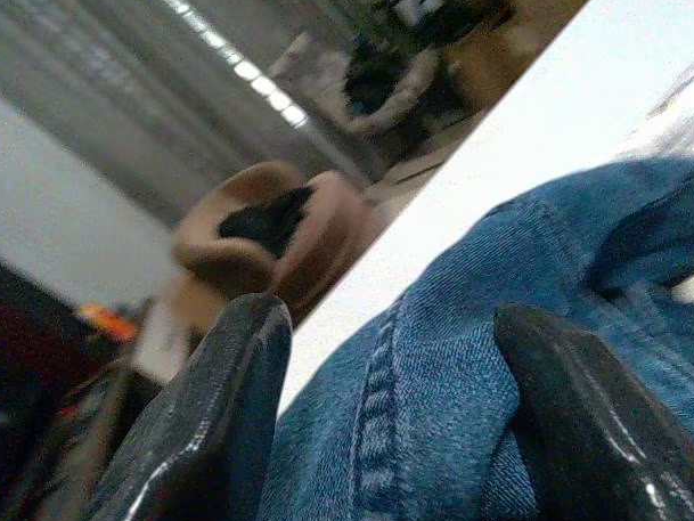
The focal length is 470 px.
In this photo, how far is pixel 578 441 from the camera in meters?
0.07

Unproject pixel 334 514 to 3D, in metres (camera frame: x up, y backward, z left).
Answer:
(-0.050, -0.092, 0.002)

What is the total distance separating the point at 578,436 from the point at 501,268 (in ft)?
0.24

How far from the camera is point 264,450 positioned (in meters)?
0.08

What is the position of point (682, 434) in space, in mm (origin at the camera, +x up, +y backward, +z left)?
(-24, -61, -45)

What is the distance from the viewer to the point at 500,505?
8.1cm

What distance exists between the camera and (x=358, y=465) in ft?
0.30

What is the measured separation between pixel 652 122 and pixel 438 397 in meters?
0.27

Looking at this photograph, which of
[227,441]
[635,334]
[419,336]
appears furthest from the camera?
[635,334]

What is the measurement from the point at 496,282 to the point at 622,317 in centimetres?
5.6

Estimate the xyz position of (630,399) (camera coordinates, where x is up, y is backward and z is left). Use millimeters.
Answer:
(-20, -66, -41)

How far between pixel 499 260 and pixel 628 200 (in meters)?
0.06

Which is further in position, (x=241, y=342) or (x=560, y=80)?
(x=560, y=80)

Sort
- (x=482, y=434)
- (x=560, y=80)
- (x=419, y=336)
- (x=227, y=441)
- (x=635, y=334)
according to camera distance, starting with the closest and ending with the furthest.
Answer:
(x=227, y=441), (x=482, y=434), (x=419, y=336), (x=635, y=334), (x=560, y=80)

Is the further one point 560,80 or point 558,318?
point 560,80

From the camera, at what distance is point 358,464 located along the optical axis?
0.09 m

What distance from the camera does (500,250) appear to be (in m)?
0.14

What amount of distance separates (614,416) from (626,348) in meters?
0.10

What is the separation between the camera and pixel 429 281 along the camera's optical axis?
12.8 cm

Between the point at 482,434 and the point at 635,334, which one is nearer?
the point at 482,434

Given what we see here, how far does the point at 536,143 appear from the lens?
43.9 centimetres

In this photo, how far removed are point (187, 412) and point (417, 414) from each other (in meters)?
0.05

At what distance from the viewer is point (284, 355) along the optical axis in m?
0.10
